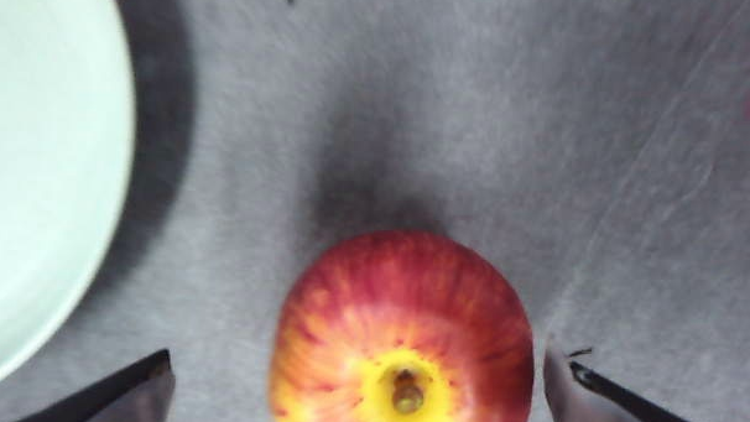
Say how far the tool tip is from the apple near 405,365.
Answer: Looks like 0.5 in.
